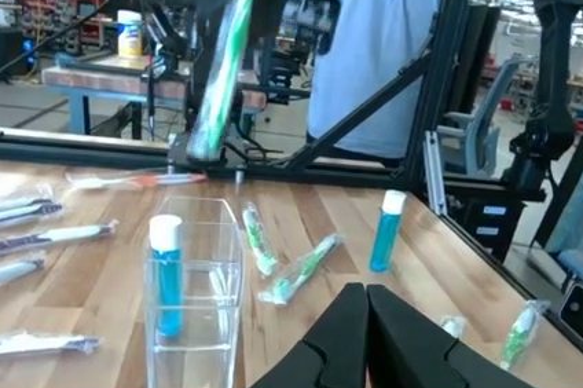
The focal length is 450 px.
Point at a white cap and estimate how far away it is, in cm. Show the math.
Pixel: (164, 224)
Opposite edges: (165, 215), (165, 251)
Apparent size = 251 - 215 = 36 px
Real size ≈ 2.9 cm
Distance from the camera = focal length · real size / apparent size = 450 · 2.9 / 36 = 36.2 cm
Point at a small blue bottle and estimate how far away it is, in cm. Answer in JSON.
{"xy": [393, 200], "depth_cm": 52.6}
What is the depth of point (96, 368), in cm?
35.0
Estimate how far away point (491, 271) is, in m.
0.624
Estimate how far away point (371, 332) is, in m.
0.087
